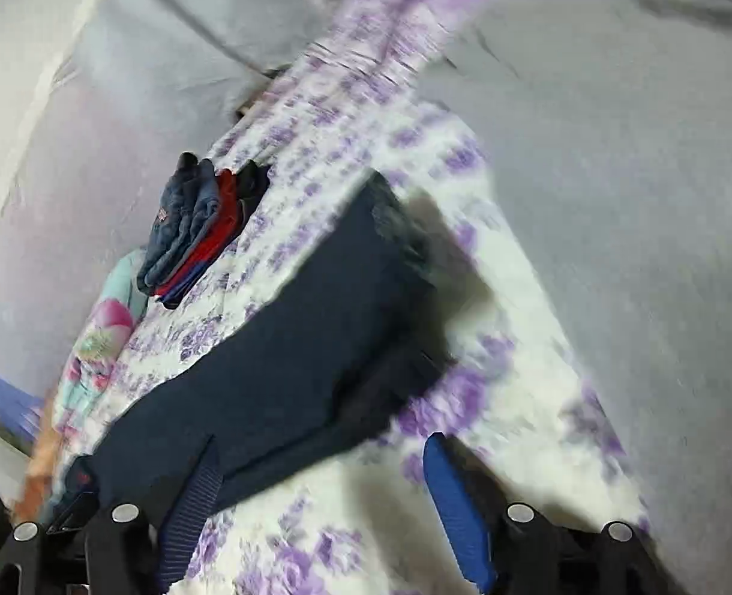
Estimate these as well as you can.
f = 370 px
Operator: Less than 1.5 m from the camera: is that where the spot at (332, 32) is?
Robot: Yes
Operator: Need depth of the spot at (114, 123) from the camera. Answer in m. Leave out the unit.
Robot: 0.690
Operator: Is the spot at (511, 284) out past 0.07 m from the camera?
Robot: Yes
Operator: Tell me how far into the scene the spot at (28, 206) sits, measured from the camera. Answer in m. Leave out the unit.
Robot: 0.720
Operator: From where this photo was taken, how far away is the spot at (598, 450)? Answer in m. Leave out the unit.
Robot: 0.073
